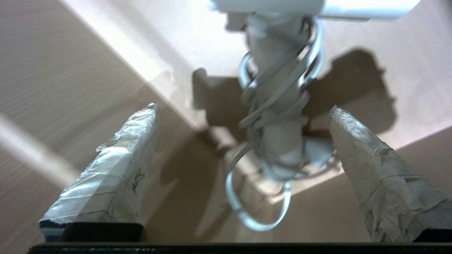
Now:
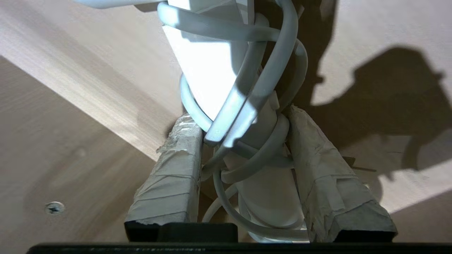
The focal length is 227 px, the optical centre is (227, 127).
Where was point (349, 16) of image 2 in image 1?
[331, 23]
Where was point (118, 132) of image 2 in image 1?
[153, 84]
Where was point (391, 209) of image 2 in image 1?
hidden
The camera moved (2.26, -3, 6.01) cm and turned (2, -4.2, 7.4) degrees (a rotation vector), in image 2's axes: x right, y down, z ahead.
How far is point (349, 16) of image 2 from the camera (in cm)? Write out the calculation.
Match in image 1: (331, 23)
Lens distortion: small
Corrected for the turn = (331, 23) rotated by (-2, 4.2, -7.4) degrees = (336, 15)
Shift in x = 336 − 349 = -13 px
Pixels from centre = 336 − 227 = 109 px
Depth = (focal length × move right − pixels from centre × move ahead) ÷ shift = (227 × 2.26 − 109 × 6.01) ÷ (-13) = (513.02 − 655.09) ÷ (-13) = -142.07 ÷ (-13) = 10.9 cm
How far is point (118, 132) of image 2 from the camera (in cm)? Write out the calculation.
Match in image 1: (153, 84)
Lens distortion: small
Corrected for the turn = (153, 84) rotated by (-2, 4.2, -7.4) degrees = (167, 102)
Shift in x = 167 − 118 = 49 px
Pixels from centre = 167 − 227 = -60 px
Depth = (focal length × move right − pixels from centre × move ahead) ÷ shift = (227 × 2.26 − (-60) × 6.01) ÷ 49 = (513.02 − (-360.6)) ÷ 49 = 873.62 ÷ 49 = 17.8 cm
